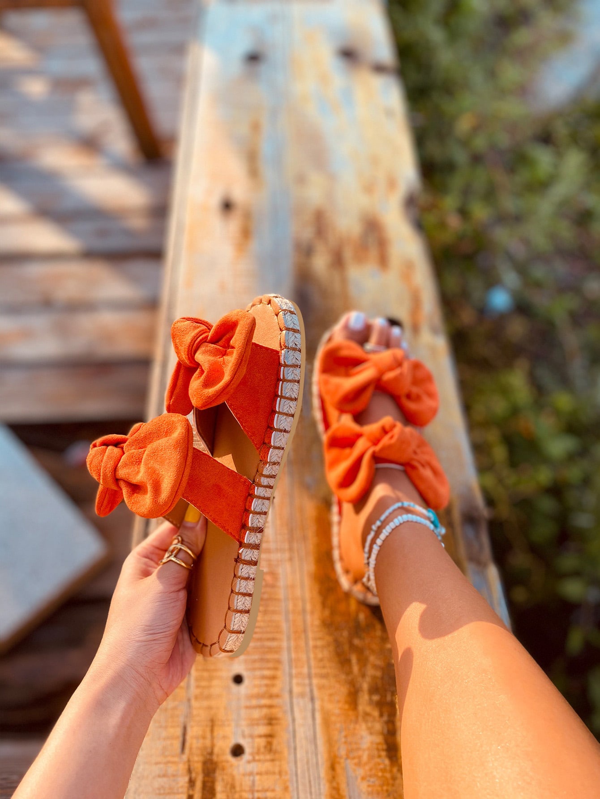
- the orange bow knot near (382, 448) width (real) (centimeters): 7.0
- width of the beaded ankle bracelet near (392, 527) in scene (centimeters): 7.1
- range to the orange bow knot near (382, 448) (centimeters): 49.3
